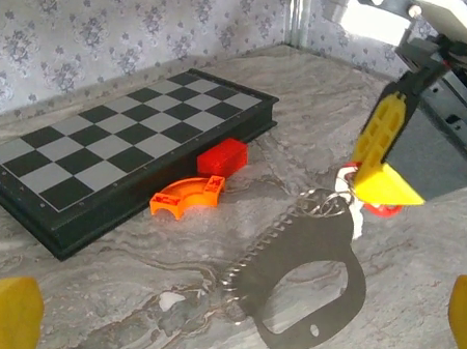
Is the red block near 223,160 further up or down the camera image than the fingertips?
up
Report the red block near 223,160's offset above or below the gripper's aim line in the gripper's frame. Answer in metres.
down 0.148 m
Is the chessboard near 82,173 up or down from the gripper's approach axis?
down
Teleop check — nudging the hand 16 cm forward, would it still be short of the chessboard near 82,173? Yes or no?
yes
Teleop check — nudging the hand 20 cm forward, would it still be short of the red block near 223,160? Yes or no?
yes
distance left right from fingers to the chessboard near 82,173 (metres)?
left 0.171 m
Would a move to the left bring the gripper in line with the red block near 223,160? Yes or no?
yes
